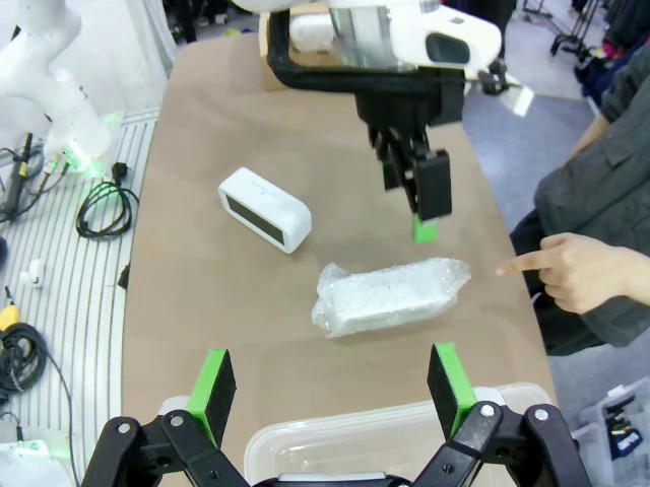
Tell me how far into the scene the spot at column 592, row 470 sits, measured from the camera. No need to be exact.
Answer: 1.01 m
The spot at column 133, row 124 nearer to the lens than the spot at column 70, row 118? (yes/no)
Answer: no
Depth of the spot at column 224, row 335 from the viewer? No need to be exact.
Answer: 0.48 m
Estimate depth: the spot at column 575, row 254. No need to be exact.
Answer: 0.34 m
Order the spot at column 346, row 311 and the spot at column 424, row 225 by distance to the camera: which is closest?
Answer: the spot at column 424, row 225
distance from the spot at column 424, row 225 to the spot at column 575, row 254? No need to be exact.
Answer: 0.18 m
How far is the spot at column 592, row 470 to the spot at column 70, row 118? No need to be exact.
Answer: 2.06 m
